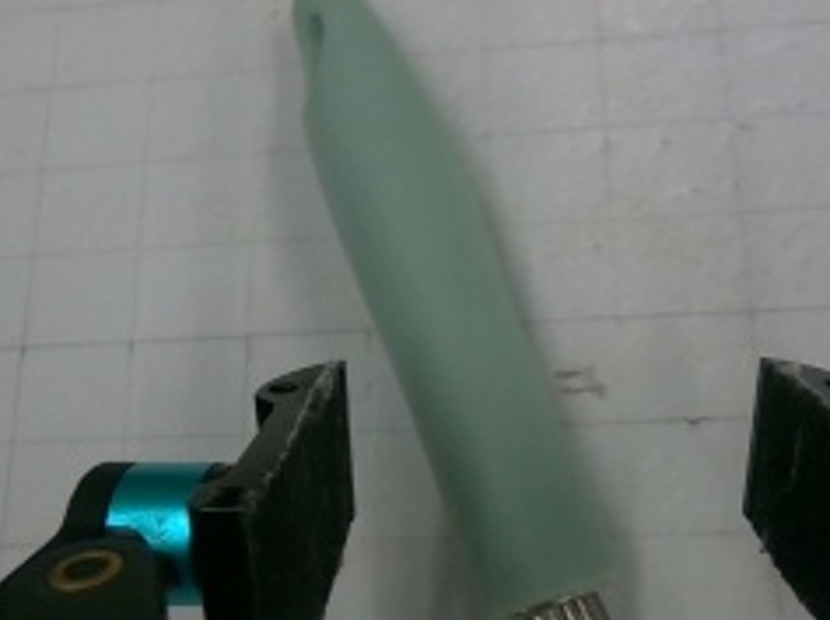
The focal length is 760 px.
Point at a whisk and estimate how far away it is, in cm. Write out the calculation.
Location: (393, 173)
Endpoints: (418, 430), (548, 378)
Apparent size = √((548 - 418)² + (430 - 378)²) = 140 px
True size ≈ 2.2 cm
Depth = focal length · true size / apparent size = 760 · 2.2 / 140 = 11.9 cm
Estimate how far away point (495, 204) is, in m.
0.148
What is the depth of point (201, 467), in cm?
7.9
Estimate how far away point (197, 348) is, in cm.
14.9
